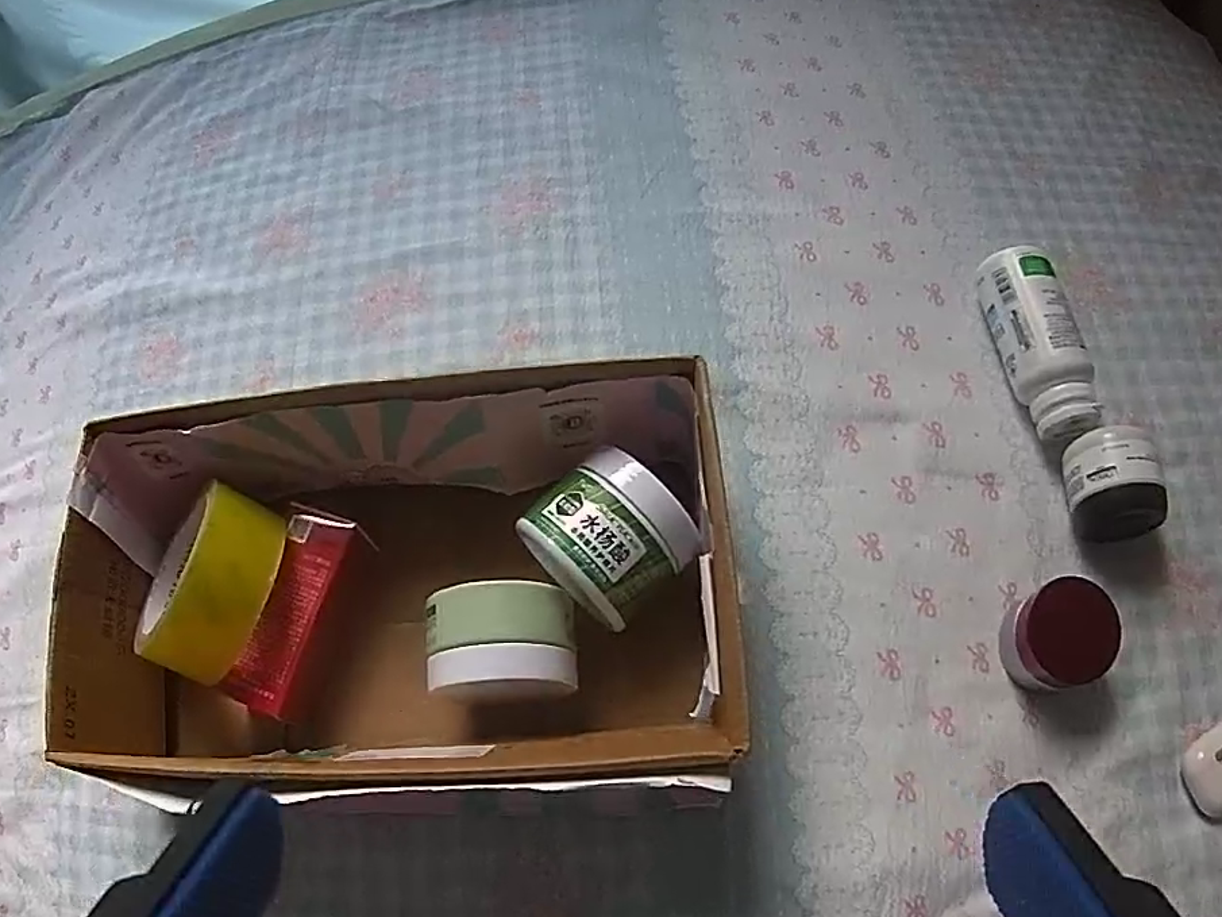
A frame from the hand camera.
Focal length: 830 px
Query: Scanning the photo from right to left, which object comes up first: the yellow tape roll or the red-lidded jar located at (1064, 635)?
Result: The red-lidded jar.
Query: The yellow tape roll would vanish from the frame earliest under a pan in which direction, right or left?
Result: Right.
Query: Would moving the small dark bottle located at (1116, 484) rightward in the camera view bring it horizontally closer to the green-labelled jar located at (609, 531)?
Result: No.
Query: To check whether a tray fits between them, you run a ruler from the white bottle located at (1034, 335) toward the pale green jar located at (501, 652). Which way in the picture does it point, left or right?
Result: Left.
